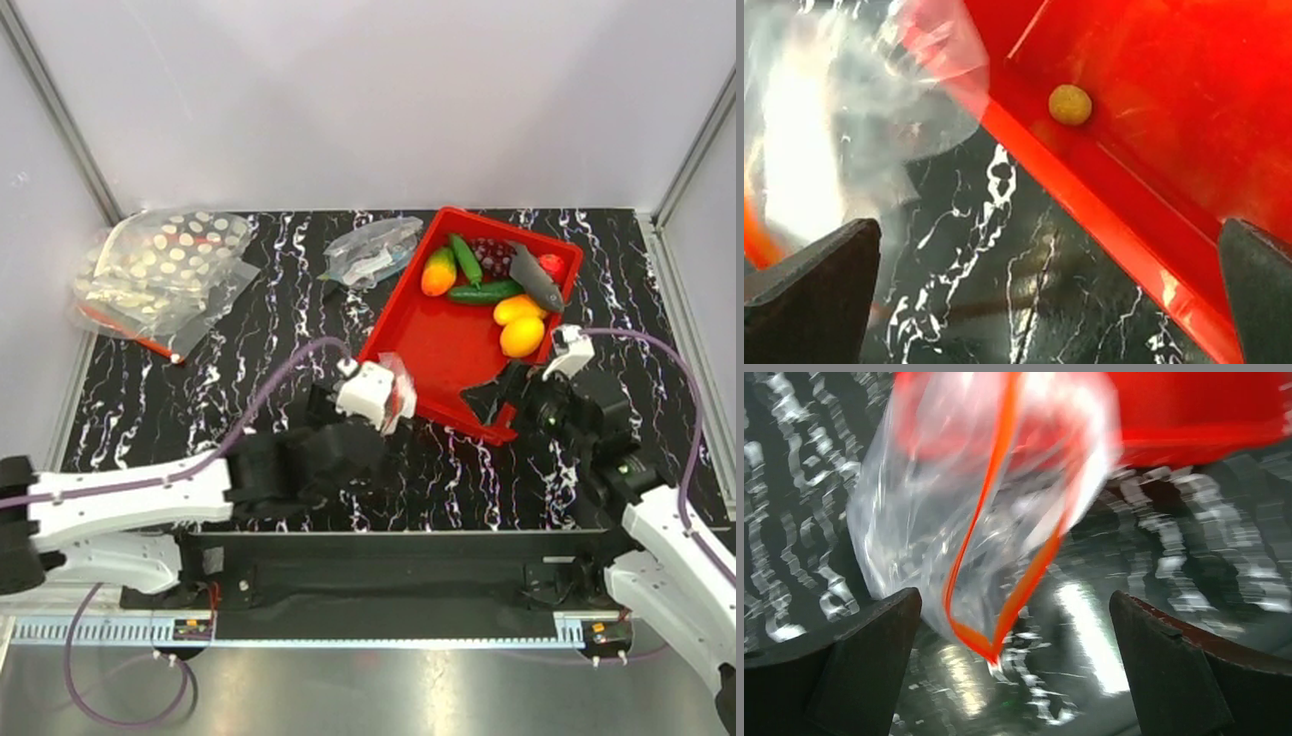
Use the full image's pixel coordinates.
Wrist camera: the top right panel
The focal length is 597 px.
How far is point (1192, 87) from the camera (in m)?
0.305
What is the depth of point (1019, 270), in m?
0.346
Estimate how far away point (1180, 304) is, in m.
0.205
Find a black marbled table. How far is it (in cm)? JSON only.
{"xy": [1019, 346], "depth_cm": 33.4}
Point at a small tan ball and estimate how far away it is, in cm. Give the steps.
Pixel: (1068, 103)
Edges: (1048, 105), (1092, 105)
Apparent size = 1092 - 1048 = 44 px
Physical size ~ 2.4 cm
Distance from the camera = focal length * physical size / apparent size = 597 * 2.4 / 44 = 32.6 cm
